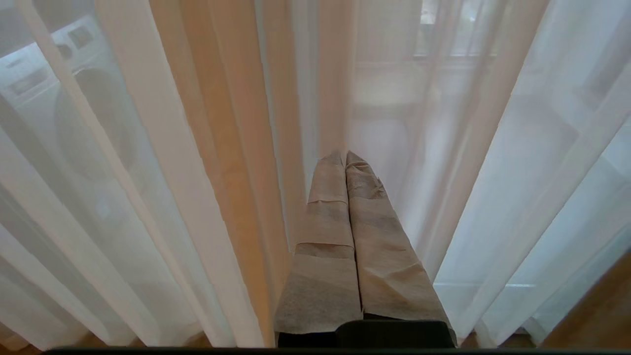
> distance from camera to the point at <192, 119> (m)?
It's about 0.553 m away.
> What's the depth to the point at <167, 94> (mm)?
528 mm from the camera.
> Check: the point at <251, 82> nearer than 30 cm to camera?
no
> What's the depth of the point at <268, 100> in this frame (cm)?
Estimated at 55.4 cm.
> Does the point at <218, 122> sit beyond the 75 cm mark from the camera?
no
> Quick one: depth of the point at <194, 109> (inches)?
21.3 in from the camera.
